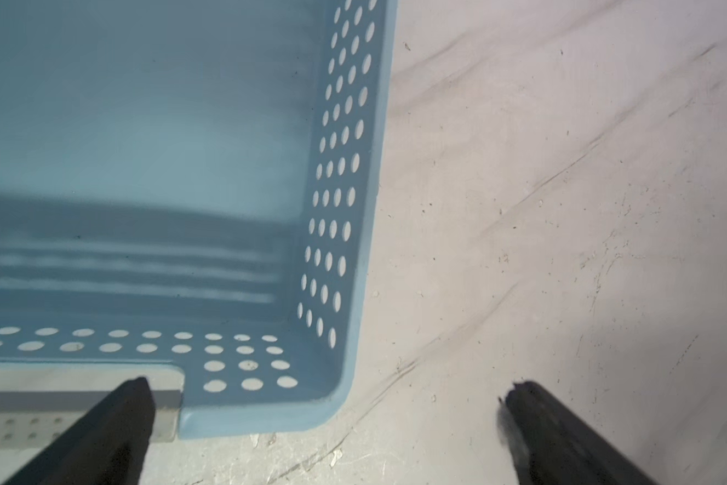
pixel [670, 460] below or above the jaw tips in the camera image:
below
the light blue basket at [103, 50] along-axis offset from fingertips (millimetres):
151
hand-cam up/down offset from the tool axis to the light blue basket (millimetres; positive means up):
62
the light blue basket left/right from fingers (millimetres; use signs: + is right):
-126
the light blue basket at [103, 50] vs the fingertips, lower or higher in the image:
higher
